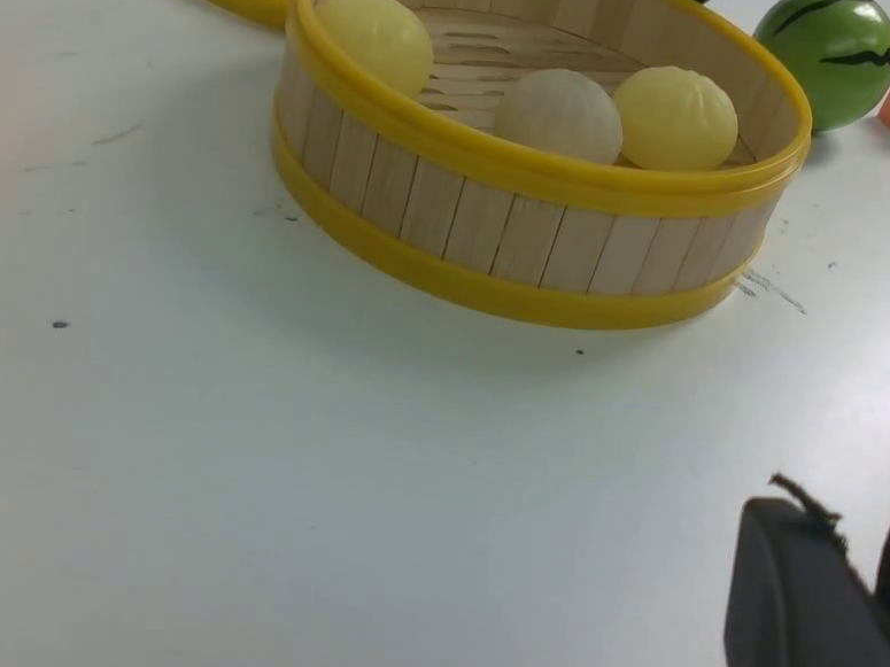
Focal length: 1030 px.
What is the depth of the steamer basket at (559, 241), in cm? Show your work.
Actual size ≈ 19.5 cm
Edges: (284, 69), (778, 197)
Apparent size = √((778 - 284)² + (197 - 69)²) = 510 px
Distance = focal length · actual size / apparent size = 1030 · 19.5 / 510 = 39.4 cm
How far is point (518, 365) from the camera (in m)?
0.368
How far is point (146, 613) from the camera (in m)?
0.260
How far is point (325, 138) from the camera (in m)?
0.387
